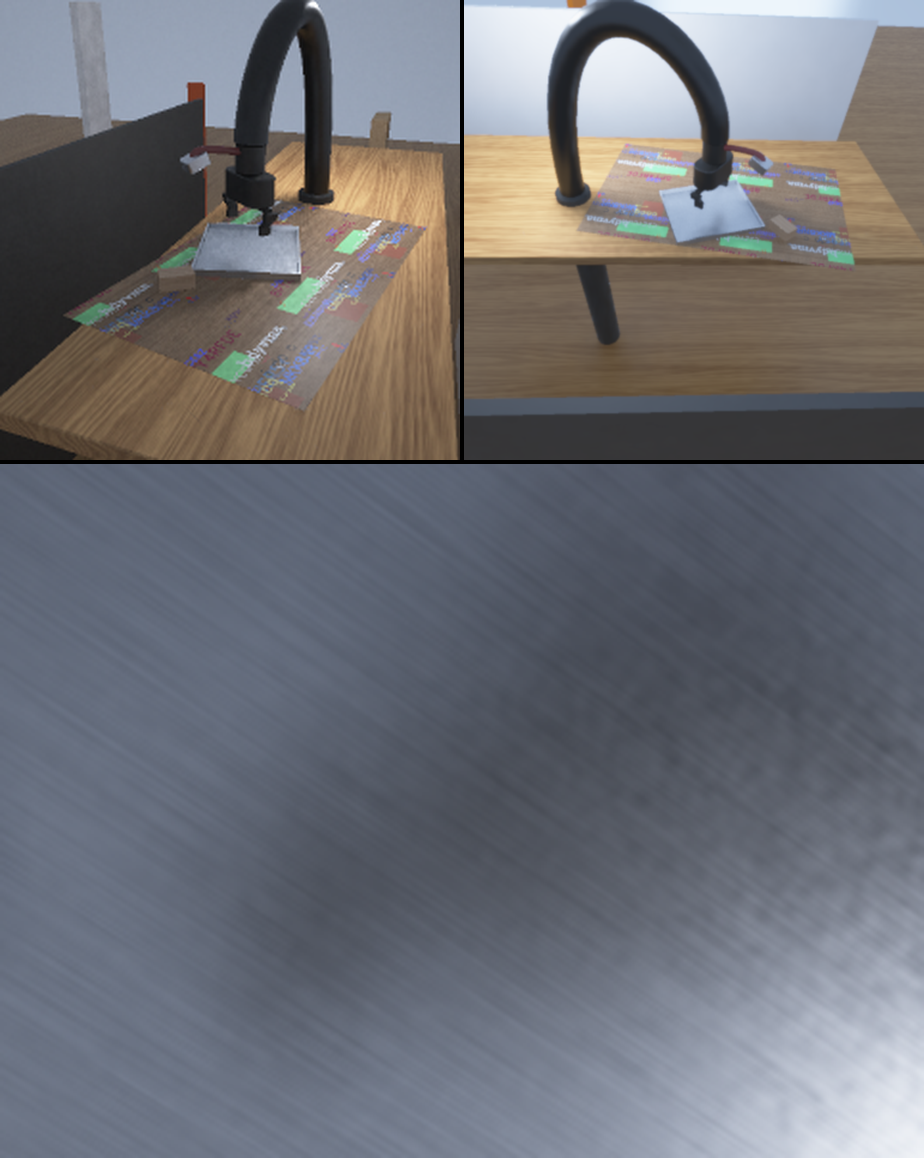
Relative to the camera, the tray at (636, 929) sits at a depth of 0.194 m.
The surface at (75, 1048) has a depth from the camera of 0.205 m.
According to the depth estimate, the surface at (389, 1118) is 0.204 m from the camera.
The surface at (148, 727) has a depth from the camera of 0.192 m.
